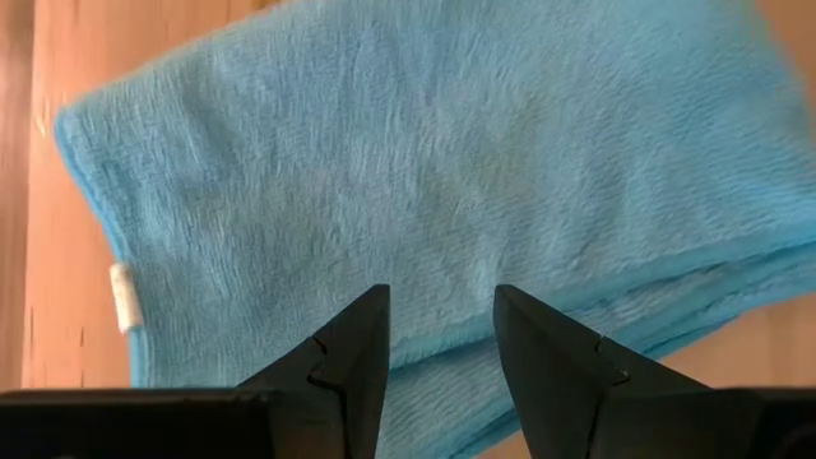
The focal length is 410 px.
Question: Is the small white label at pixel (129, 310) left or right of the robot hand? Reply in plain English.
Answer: Relative to the end effector, the small white label at pixel (129, 310) falls on the left.

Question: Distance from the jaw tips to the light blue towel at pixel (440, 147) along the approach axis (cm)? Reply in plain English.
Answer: The along-axis distance from the fingertips to the light blue towel at pixel (440, 147) works out to 5.0 cm.

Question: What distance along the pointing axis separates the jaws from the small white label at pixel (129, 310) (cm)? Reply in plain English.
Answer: Moving straight along its axis, the tool tip reaches the level of the small white label at pixel (129, 310) after 2.7 cm.

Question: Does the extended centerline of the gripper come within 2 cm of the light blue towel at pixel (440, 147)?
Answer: no

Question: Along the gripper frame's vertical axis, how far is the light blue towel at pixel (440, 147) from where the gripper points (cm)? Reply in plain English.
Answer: The TCP, moving up or down in the gripper frame to center on the light blue towel at pixel (440, 147), needs to go 3.4 cm up.

